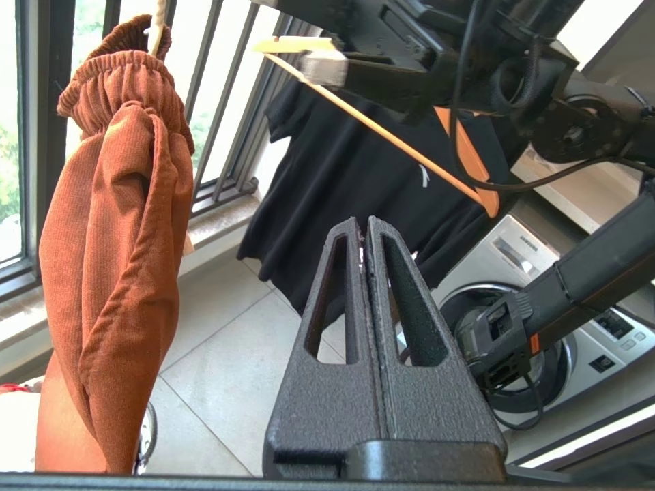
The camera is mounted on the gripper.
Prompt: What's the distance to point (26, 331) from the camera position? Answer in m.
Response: 1.06 meters.

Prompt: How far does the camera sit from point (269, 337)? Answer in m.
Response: 1.64 meters.

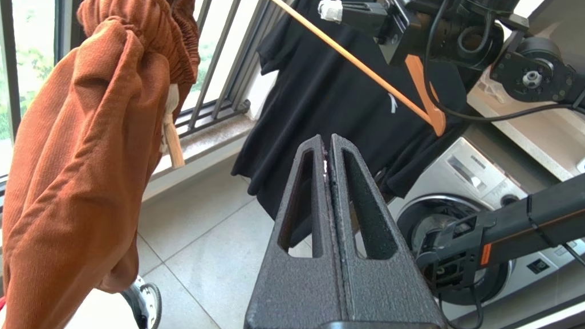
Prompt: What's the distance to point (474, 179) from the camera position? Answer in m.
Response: 1.17 meters.

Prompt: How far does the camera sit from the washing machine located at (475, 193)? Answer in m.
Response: 1.19 meters.

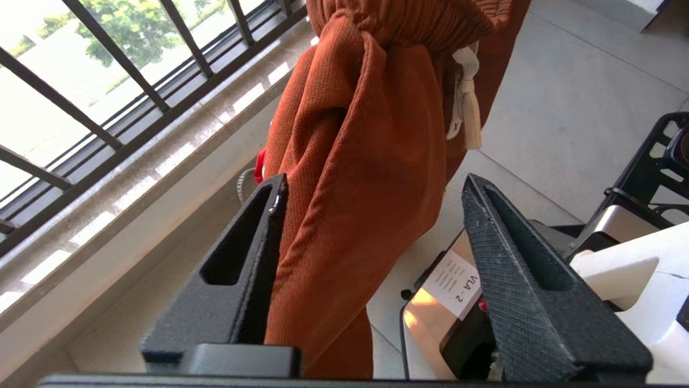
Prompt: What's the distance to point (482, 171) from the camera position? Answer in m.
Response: 1.03 meters.

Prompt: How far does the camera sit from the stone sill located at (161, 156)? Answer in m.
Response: 0.84 meters.

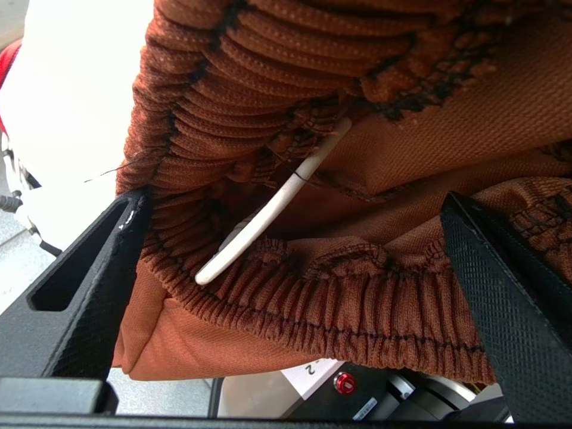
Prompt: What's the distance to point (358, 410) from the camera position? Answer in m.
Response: 0.49 meters.

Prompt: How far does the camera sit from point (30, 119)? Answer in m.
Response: 0.30 meters.

